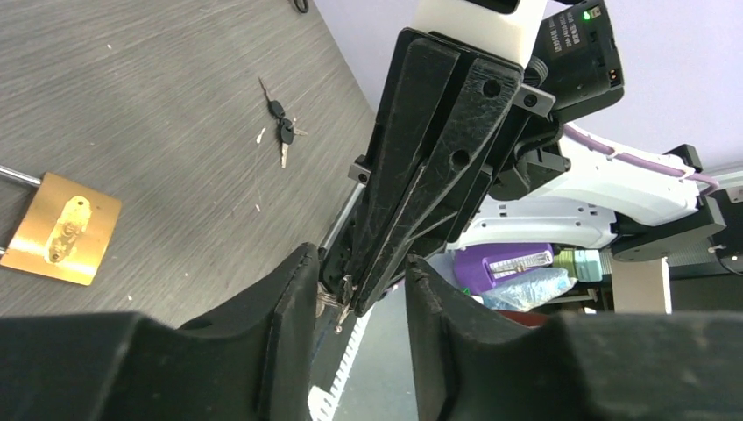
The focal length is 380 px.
To swap the padlock and the key seen at 277,111, which way should someone at the camera slide the padlock, left or right?
Right
Turning the photo upside down by flipping it top to bottom, on which side would the padlock appear, right or left?
Left
If two balls were rolled at equal speed straight from the camera, one to the key seen at 277,111 and one to the padlock, which object would be hit first, the padlock or the key seen at 277,111?
The padlock
